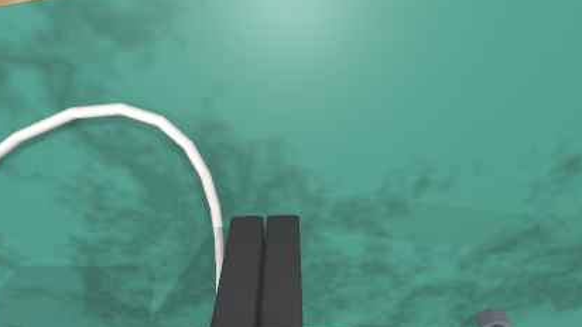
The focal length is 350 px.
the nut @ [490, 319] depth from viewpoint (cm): 17.6
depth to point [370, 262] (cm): 15.9
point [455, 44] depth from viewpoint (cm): 9.7
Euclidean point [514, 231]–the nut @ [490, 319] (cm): 5.8
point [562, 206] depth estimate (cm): 13.5
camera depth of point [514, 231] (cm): 14.5
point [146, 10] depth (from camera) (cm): 9.4
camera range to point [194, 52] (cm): 10.1
